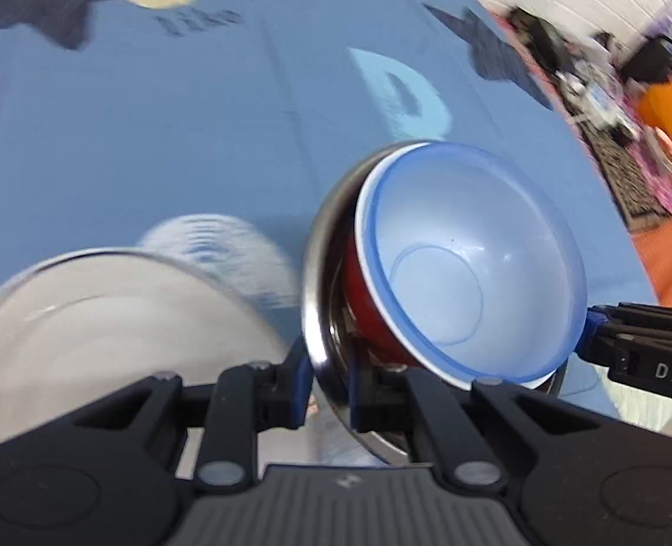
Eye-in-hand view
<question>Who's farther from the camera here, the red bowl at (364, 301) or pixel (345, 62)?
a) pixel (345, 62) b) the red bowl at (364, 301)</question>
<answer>a) pixel (345, 62)</answer>
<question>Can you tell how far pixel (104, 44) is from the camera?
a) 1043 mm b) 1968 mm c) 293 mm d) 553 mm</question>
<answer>c) 293 mm</answer>
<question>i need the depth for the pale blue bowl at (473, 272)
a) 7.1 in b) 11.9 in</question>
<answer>a) 7.1 in</answer>
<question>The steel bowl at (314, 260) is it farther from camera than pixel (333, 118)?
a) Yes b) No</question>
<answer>b) No</answer>
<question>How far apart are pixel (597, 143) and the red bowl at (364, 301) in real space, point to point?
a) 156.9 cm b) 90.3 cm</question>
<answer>b) 90.3 cm</answer>
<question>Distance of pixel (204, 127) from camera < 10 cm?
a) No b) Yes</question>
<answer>a) No</answer>
